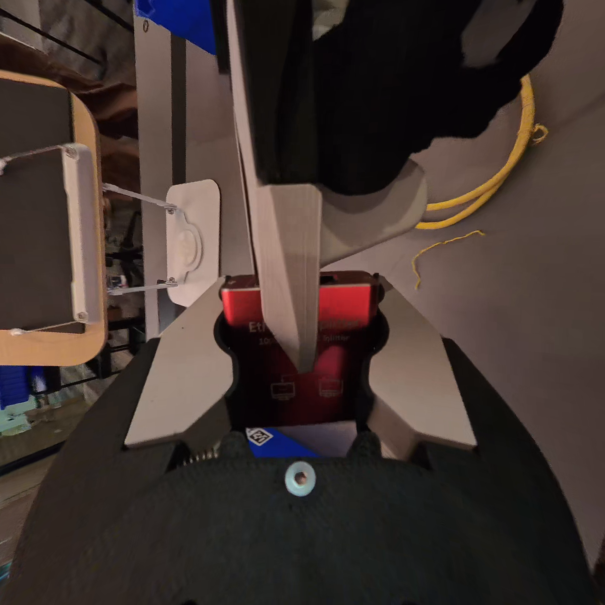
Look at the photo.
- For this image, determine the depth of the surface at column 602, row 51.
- 167 millimetres.
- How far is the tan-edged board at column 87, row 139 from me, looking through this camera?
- 298 millimetres.
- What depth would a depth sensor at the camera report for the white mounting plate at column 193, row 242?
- 451 millimetres.
